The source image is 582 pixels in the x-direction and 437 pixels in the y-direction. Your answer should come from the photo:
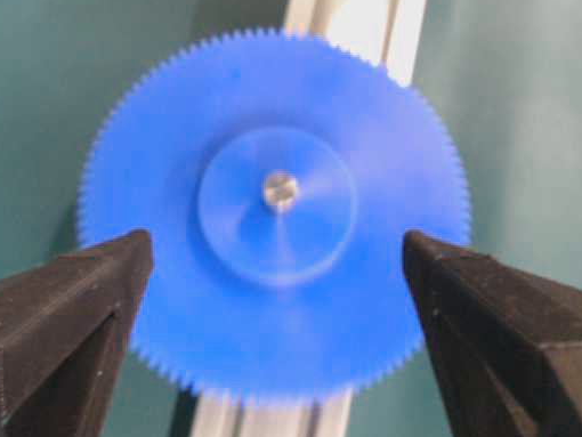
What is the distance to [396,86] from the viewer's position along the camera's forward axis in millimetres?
301

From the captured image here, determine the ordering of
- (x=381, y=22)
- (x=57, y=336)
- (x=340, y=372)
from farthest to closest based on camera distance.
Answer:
(x=381, y=22), (x=340, y=372), (x=57, y=336)

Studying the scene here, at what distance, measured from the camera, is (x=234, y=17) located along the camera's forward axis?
0.364 m

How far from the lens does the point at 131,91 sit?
297 mm

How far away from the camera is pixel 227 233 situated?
0.912 feet

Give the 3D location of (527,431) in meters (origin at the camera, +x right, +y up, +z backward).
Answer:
(0.039, -0.035, -0.120)

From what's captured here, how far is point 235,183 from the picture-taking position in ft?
0.930

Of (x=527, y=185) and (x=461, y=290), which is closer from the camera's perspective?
(x=461, y=290)

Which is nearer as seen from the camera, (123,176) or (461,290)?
(461,290)

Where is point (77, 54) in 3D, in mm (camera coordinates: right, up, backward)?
(-104, 80, -355)

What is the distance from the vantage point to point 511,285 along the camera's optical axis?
11.7cm

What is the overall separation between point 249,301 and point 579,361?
0.197m

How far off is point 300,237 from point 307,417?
0.074 meters

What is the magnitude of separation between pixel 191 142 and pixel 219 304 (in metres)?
0.066

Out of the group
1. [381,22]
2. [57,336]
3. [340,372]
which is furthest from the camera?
[381,22]

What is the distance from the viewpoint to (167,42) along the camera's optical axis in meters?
0.359

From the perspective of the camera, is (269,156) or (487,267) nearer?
(487,267)

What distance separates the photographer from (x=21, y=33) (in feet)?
1.173

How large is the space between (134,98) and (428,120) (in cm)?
12.1

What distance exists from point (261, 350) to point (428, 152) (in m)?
0.103

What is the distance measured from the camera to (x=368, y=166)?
291mm

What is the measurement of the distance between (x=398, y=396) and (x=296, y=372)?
65mm

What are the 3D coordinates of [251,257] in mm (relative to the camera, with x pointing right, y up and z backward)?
(-15, -15, -277)
